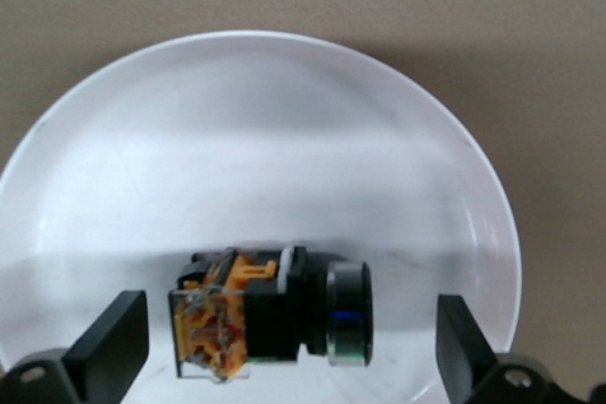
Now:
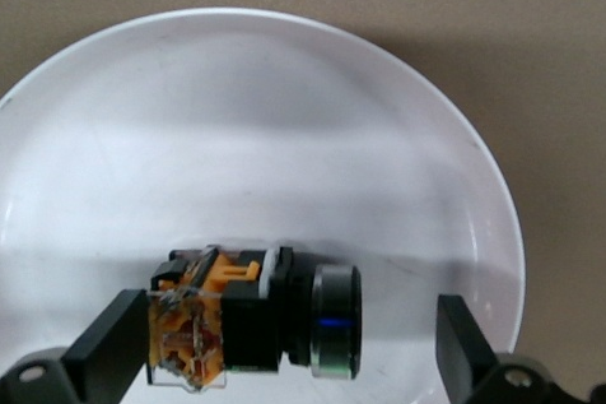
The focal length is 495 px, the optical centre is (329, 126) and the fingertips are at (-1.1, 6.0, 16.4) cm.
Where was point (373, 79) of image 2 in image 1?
[371, 88]
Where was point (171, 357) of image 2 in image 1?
[198, 351]
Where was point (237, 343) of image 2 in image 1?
[258, 336]
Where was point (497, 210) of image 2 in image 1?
[492, 204]
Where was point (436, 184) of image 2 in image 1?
[434, 181]
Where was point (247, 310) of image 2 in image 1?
[266, 305]
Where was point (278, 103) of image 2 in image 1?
[285, 114]
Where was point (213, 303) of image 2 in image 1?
[235, 300]
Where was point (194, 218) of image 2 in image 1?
[212, 223]
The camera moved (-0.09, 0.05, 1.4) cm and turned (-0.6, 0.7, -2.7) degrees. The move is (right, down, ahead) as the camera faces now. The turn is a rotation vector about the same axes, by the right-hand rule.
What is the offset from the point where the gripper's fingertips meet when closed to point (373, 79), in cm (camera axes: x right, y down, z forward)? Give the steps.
Same point in image 1: (371, 88)
Lens distortion: small
Without the rotation = (371, 88) rotated by (0.6, -0.7, 2.7) degrees = (367, 85)
Shift in x = 367 - 373 = -6 px, too small to triangulate
Depth ≈ 15.1 cm
Right of the camera = (x - centre x) * depth / focal length = (373 - 329) * 15.1 / 495 = 1.3 cm
Down from the camera = (y - centre y) * depth / focal length = (79 - 126) * 15.1 / 495 = -1.4 cm
From the fingertips = (right, down, depth) - fingertips = (1.3, -1.4, 15.1) - (-1.1, 6.0, 16.4) = (2.4, -7.4, -1.3) cm
Is that point where the fingertips would close? no
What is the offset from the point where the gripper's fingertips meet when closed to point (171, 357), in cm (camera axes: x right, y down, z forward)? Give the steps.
Same point in image 1: (198, 351)
Lens distortion: small
Without the rotation = (198, 351) rotated by (0.6, -0.7, 2.7) degrees = (182, 339)
Shift in y = 339 - 357 = -18 px
Pixels from centre = 339 - 126 = 213 px
Depth = (focal length * move down - pixels from centre * move ahead) / shift = (495 * 0.05 - 213 * 1.4) / (-18) = (24.75 - 298.2) / (-18) = -273.45 / (-18) = 15.2 cm
Right of the camera = (x - centre x) * depth / focal length = (171 - 329) * 15.2 / 495 = -4.9 cm
Down from the camera = (y - centre y) * depth / focal length = (357 - 126) * 15.2 / 495 = 7.1 cm
From the fingertips = (right, down, depth) - fingertips = (-4.9, 7.1, 15.2) - (-1.1, 6.0, 16.4) = (-3.8, 1.1, -1.2) cm
Is that point where the fingertips would close? maybe
